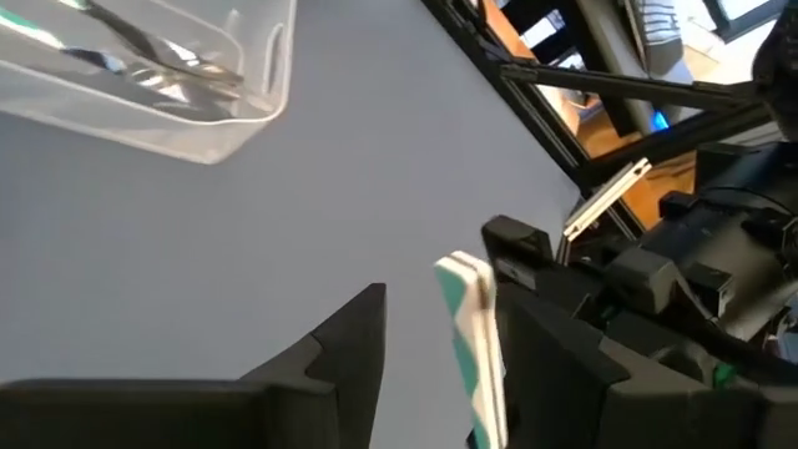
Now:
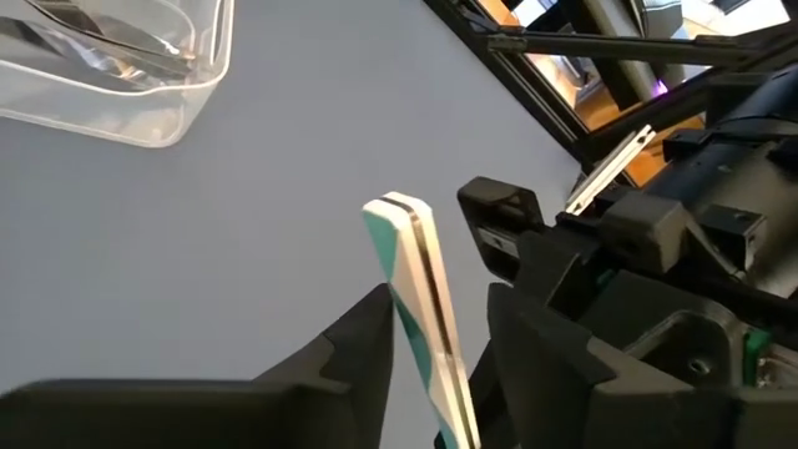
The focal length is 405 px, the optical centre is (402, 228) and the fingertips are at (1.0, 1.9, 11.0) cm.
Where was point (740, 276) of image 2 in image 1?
[714, 321]
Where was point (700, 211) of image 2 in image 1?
[685, 266]
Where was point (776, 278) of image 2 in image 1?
[741, 324]
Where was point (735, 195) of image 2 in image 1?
[713, 255]
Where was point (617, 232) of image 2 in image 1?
[620, 279]
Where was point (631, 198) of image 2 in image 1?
[633, 253]
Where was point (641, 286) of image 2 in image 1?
[638, 324]
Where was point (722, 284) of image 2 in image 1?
[700, 326]
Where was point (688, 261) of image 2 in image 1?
[675, 305]
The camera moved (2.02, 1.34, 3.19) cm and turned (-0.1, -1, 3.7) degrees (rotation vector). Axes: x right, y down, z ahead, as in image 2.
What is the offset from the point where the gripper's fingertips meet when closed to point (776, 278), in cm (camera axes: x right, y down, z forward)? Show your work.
In image 1: (741, 324)
Lens distortion: small
Corrected for the turn = (741, 324) rotated by (0.1, 1, -3.7) degrees = (759, 302)
Shift in y = 302 - 278 = 24 px
Pixels from centre = 302 - 228 = 74 px
Depth = (focal length * move down - pixels from centre * move ahead) / shift = (405 * 1.34 - 74 * 3.19) / 24 = (542.7 - 236.06) / 24 = 306.64 / 24 = 12.8 cm
Right of the camera ≈ 12.0 cm
Down from the camera ≈ 1.6 cm
Offset = (right, down, depth) - fingertips = (12.0, 1.6, 12.8) - (1.0, 1.9, 11.0) = (11.0, -0.3, 1.8) cm
Is that point where the fingertips would close? no
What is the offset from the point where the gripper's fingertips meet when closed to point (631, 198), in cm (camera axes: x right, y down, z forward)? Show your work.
In image 1: (633, 253)
Lens distortion: small
Corrected for the turn = (633, 253) rotated by (0.1, 1, -3.7) degrees = (644, 237)
Shift in y = 237 - 198 = 39 px
Pixels from centre = 237 - 228 = 9 px
Depth = (focal length * move down - pixels from centre * move ahead) / shift = (405 * 1.34 - 9 * 3.19) / 39 = (542.7 - 28.71) / 39 = 513.99 / 39 = 13.2 cm
Right of the camera = (x - centre x) * depth / focal length = (631 - 402) * 13.2 / 405 = 7.5 cm
Down from the camera = (y - centre y) * depth / focal length = (198 - 228) * 13.2 / 405 = -1.0 cm
Offset = (right, down, depth) - fingertips = (7.5, -1.0, 13.2) - (1.0, 1.9, 11.0) = (6.5, -2.9, 2.2) cm
Is that point where the fingertips would close? no
